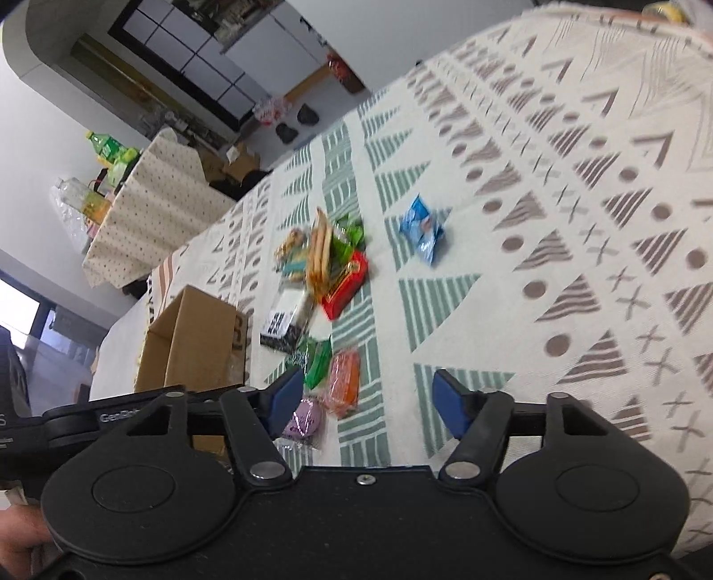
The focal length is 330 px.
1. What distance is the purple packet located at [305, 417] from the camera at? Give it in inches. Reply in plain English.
Seen from the camera, the purple packet located at [305, 417] lies at a depth of 11 in.
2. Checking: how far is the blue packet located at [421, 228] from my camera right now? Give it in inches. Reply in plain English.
Looking through the camera, the blue packet located at [421, 228] is about 11 in away.
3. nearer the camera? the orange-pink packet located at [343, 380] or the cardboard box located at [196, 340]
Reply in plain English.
Looking at the orange-pink packet located at [343, 380] and the cardboard box located at [196, 340], the camera sits closer to the orange-pink packet.
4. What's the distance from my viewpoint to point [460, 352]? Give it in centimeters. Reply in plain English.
Point [460, 352] has a depth from the camera of 23 cm.
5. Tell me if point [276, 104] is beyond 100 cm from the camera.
yep
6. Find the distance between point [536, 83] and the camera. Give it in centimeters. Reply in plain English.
Point [536, 83] lies at roughly 29 cm from the camera.
